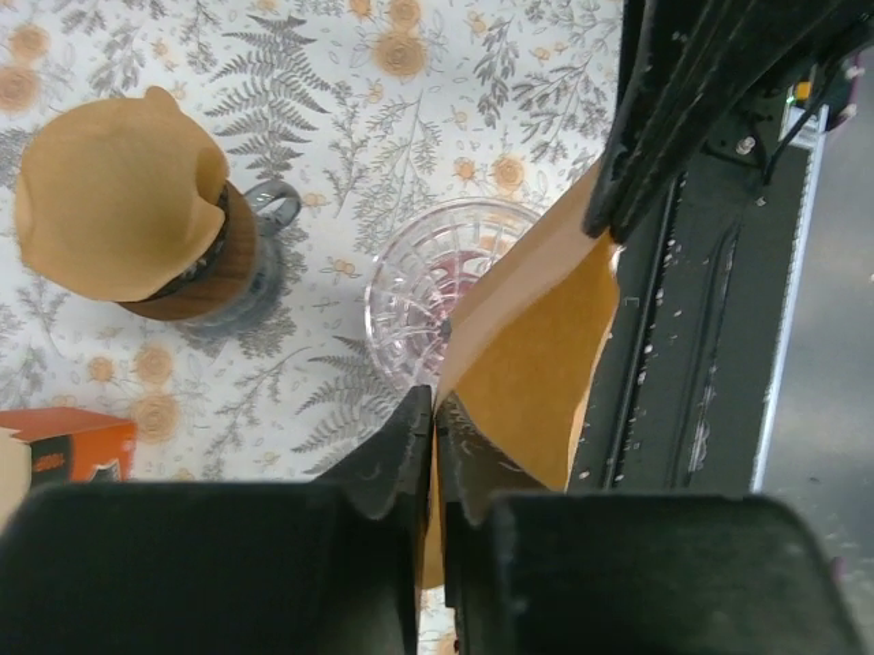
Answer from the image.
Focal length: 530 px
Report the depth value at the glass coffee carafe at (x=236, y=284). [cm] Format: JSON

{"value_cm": 32.4}

